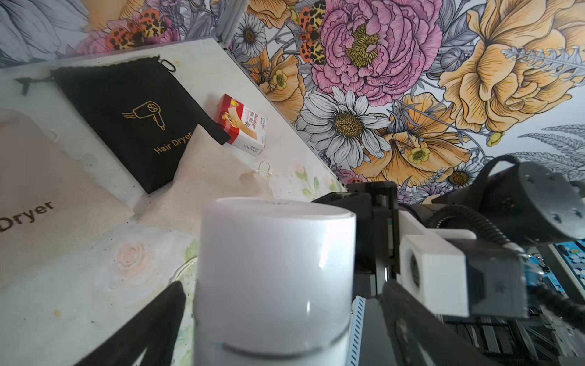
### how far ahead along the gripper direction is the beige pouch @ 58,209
142 mm.

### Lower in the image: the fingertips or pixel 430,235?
The fingertips.

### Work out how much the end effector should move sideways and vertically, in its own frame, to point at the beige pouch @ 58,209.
Left 275 mm; down 56 mm.

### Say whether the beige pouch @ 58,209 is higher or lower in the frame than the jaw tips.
Higher.

